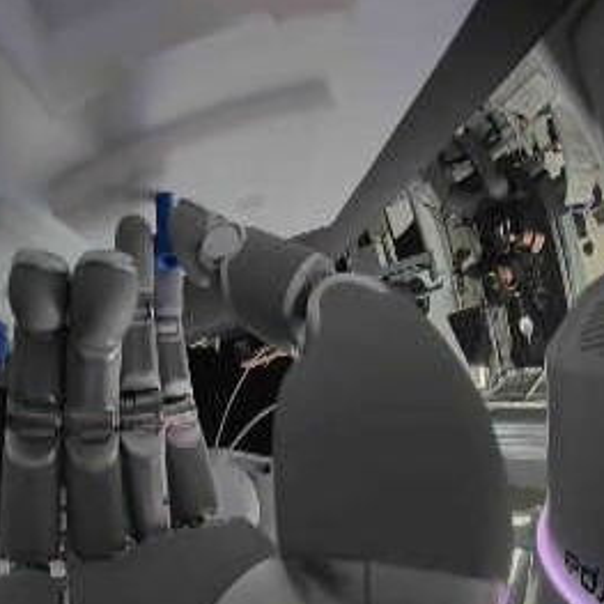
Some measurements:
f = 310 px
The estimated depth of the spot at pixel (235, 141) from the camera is 0.114 m.
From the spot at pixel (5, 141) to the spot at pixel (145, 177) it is 0.054 m.
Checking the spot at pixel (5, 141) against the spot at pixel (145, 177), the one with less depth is the spot at pixel (5, 141).
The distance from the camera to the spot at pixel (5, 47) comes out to 0.039 m.
